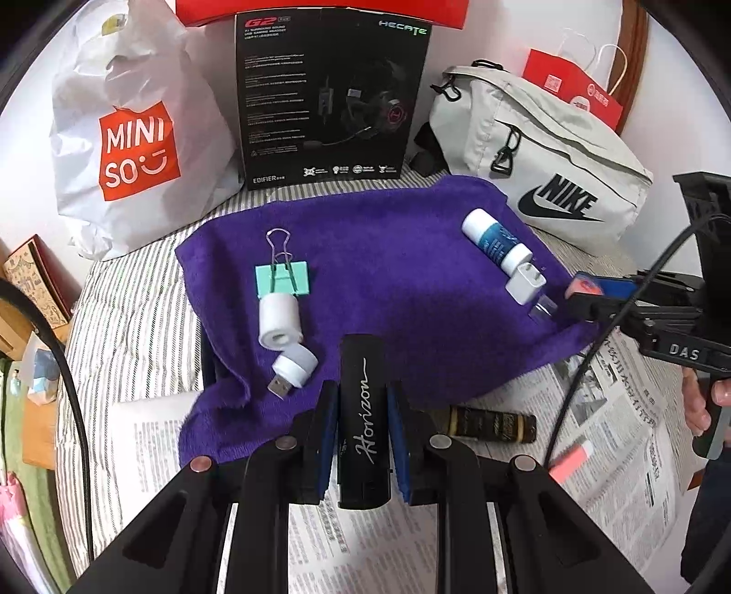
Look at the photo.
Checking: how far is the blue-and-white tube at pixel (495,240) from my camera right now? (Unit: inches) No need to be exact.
Looks like 10 inches.
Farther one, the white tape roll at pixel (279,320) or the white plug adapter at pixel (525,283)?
The white plug adapter is further away.
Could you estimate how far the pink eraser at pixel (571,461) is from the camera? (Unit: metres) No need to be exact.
Maybe 0.15 metres.
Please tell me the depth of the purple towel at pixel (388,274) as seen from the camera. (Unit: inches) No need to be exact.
The camera is 10 inches from the purple towel at pixel (388,274).
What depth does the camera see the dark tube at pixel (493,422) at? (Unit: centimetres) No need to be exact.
Looks like 17 centimetres.
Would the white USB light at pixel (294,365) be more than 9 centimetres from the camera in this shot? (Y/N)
Y
